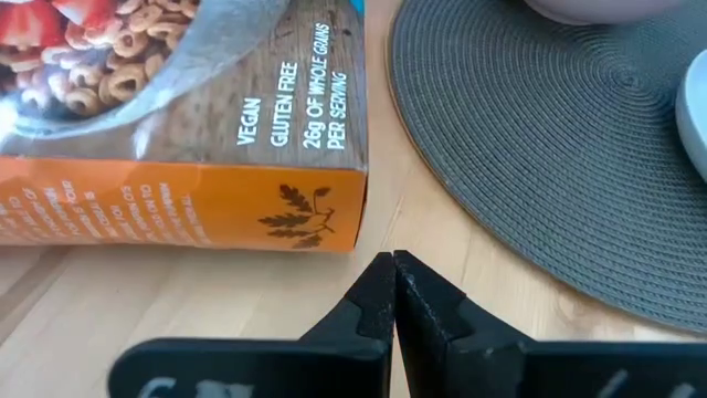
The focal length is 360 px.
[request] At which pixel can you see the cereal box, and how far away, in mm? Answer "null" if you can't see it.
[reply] (x=178, y=123), 128 millimetres
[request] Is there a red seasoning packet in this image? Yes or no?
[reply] No
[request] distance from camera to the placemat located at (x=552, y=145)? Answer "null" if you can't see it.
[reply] 244 millimetres
